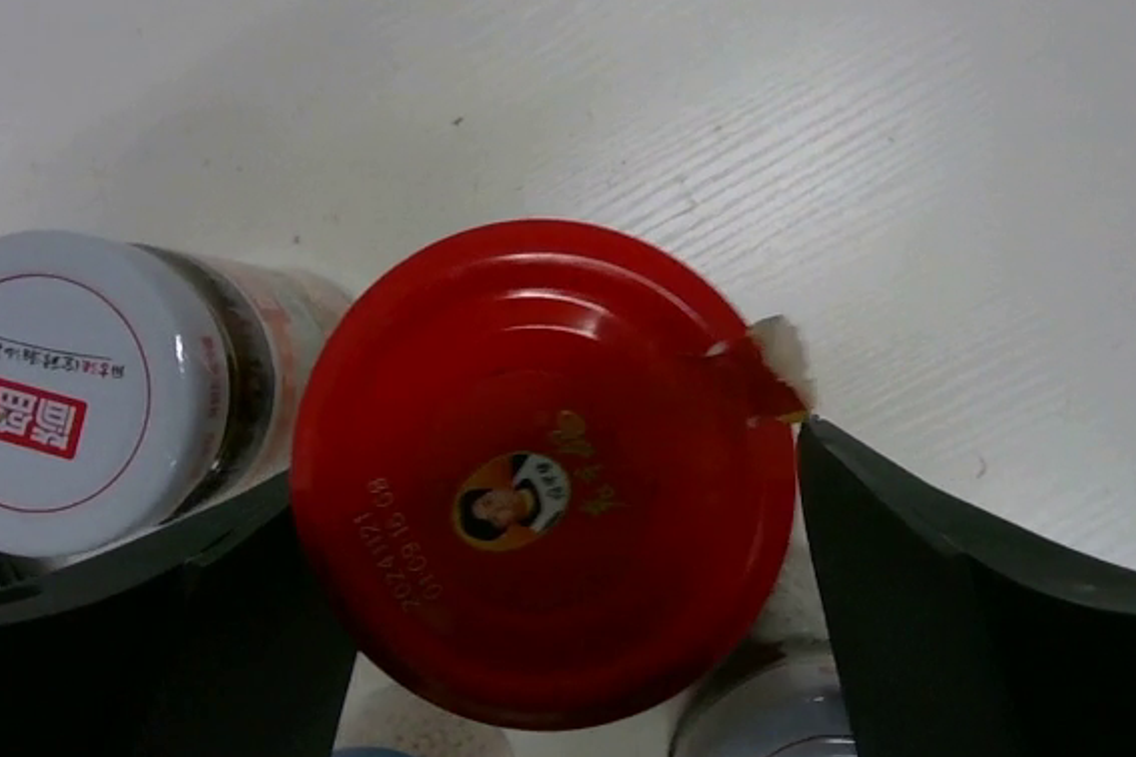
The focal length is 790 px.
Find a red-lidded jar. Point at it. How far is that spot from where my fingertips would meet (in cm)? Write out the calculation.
Where the fingertips would meet: at (593, 443), depth ≈ 14.9 cm
Red-lidded jar: at (543, 485), depth ≈ 9.8 cm
Forward = object depth − fingertip depth = 9.8 − 14.9 = -5.1 cm
Right of the fingertips ≈ -0.4 cm
Down from the fingertips ≈ -0.1 cm
Straight-line distance = √(forward² + right² + down²) = √((-5.1)² + (-0.4)² + (-0.1)²) = 5.1 cm
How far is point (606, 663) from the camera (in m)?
0.098
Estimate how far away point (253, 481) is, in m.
0.179
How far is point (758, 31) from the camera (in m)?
0.234
